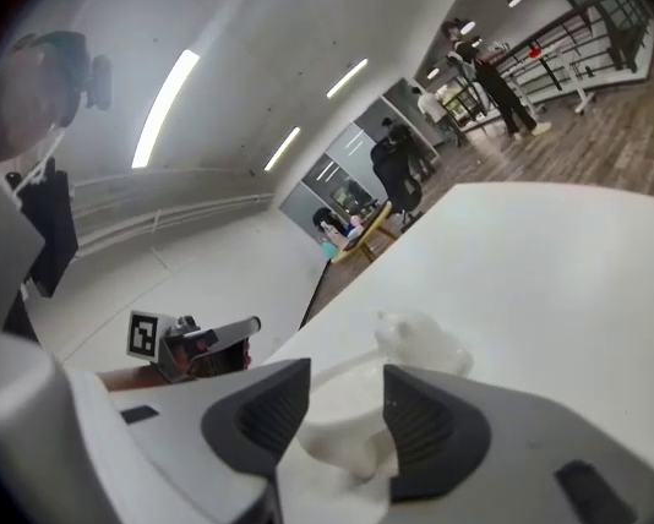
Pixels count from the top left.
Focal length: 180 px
<question>the spot at (457, 280) further than 0.3 m from cam</question>
<answer>no</answer>
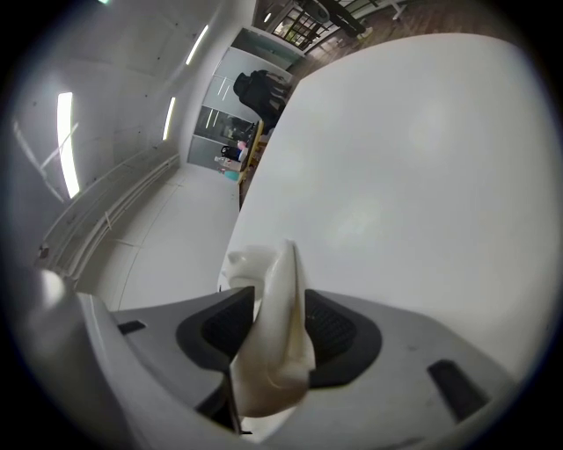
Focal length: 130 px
<question>the spot at (291, 193) further than 0.1 m from cam</question>
<answer>yes</answer>
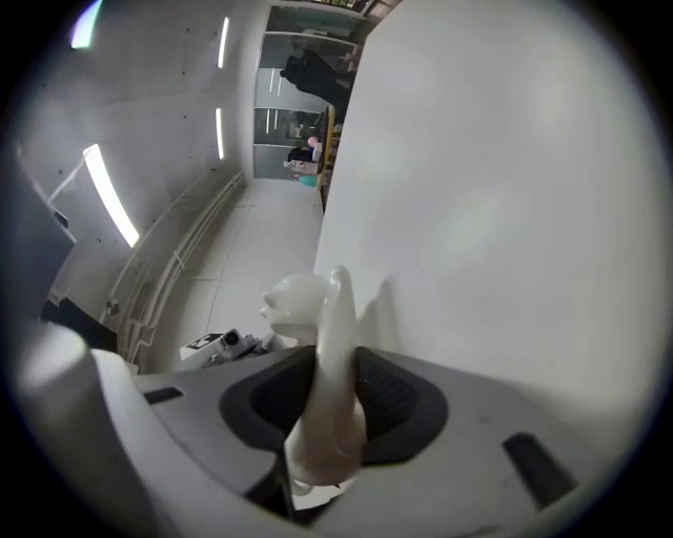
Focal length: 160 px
<question>the spot at (371, 282) further than 0.08 m from cam</question>
<answer>yes</answer>
